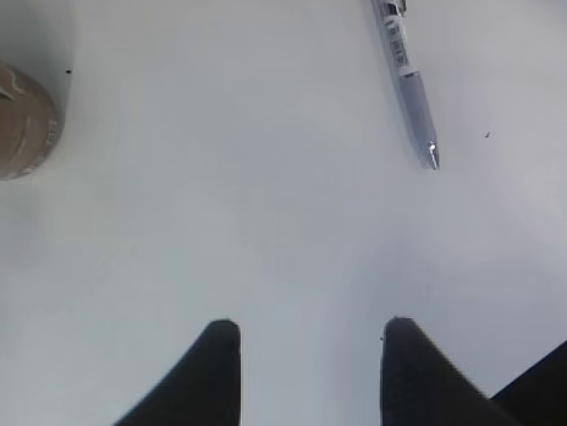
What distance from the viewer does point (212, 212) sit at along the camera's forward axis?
335 mm

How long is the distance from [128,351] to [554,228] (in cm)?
25.6

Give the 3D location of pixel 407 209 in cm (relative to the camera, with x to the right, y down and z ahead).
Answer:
(7.2, -0.2, 34.6)

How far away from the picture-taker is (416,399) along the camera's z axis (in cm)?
9.1

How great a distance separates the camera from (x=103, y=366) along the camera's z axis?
1.101 ft

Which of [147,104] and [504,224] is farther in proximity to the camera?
[504,224]

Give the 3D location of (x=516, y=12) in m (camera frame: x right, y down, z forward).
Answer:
(0.135, -0.116, 0.345)

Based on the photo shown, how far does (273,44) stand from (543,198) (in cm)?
18.2

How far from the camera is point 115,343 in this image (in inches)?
13.20

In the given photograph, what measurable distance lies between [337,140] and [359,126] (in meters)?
0.015

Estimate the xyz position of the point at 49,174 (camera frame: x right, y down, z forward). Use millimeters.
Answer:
(-125, -21, 326)

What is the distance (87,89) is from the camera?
0.325 meters

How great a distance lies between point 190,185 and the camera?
333 mm

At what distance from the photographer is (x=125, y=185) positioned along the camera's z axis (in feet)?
1.082

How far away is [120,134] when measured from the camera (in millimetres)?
328

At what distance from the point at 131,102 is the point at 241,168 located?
0.225 feet

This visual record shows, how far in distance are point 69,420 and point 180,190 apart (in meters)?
0.139

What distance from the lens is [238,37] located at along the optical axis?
1.084 ft

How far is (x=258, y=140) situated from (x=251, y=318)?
0.101 meters
